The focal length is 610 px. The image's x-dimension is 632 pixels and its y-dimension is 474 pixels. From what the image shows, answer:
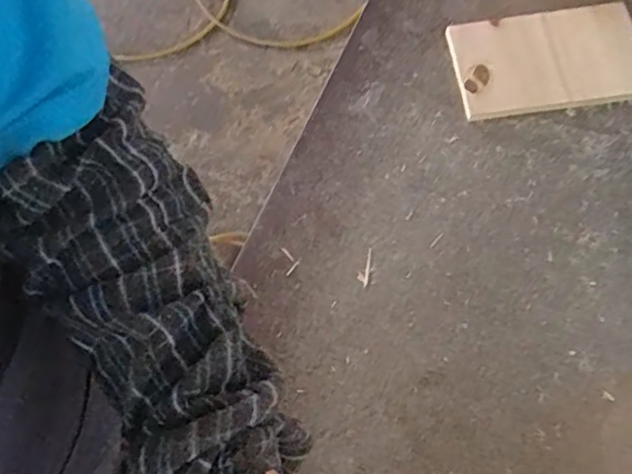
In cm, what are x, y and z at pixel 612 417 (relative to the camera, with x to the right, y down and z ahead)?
(24.1, 14.7, 49.0)

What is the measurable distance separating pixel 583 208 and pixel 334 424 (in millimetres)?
306

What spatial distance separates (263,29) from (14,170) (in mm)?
1565

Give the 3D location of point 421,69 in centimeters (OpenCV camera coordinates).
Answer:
(11.0, -17.4, 64.8)

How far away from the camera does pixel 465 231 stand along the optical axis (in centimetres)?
56.4

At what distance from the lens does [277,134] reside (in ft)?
5.112

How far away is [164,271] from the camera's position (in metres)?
0.291

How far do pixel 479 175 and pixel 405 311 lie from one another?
160 mm

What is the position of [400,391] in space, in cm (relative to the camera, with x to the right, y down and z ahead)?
(7.1, 12.9, 50.2)

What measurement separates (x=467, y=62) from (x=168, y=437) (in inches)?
19.97

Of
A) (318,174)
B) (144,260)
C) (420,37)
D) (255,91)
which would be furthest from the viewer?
(255,91)

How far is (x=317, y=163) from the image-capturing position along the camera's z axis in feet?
2.015

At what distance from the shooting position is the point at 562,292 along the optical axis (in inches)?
21.05

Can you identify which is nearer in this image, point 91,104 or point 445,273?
point 91,104

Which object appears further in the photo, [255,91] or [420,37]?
[255,91]

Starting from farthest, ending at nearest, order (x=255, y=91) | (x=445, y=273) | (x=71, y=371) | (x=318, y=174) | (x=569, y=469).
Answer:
1. (x=255, y=91)
2. (x=318, y=174)
3. (x=445, y=273)
4. (x=569, y=469)
5. (x=71, y=371)

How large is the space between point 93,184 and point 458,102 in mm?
421

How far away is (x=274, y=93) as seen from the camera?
165.1cm

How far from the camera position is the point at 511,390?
500mm

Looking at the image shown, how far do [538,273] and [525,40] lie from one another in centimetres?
25.3

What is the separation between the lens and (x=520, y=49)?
633 mm

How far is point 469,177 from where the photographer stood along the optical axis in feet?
1.941

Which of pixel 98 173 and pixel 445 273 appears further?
pixel 445 273
